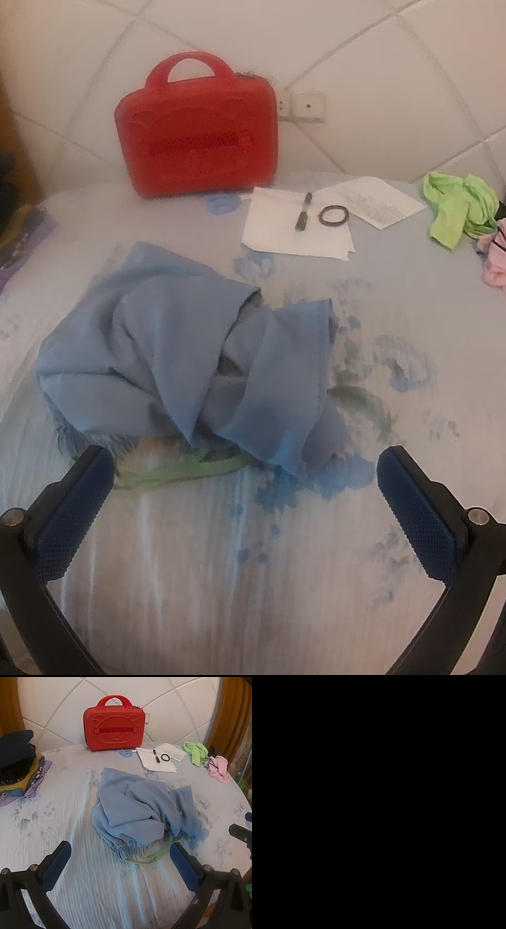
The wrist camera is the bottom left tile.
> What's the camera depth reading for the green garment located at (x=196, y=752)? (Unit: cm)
Approx. 60.8 centimetres
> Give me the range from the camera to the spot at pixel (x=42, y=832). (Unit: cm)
Approx. 28.8 centimetres
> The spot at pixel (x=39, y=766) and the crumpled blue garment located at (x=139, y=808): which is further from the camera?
The spot at pixel (x=39, y=766)
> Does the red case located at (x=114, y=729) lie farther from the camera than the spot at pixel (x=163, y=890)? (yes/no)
Yes
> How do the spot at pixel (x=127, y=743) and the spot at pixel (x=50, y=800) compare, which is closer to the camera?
The spot at pixel (x=50, y=800)
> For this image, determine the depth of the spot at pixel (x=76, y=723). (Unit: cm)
Approx. 59.9 centimetres
